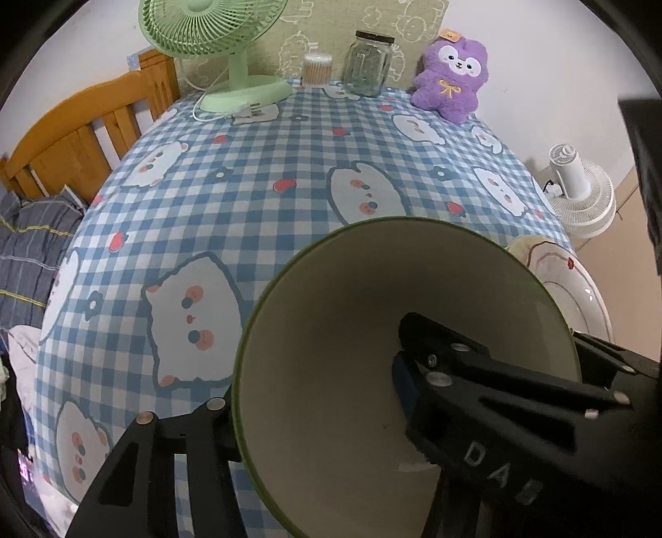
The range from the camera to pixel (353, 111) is 13 in.
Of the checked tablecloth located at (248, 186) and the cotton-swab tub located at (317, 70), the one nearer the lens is the checked tablecloth.
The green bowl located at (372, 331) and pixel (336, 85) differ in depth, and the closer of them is the green bowl located at (372, 331).
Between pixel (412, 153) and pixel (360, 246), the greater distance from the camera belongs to pixel (412, 153).
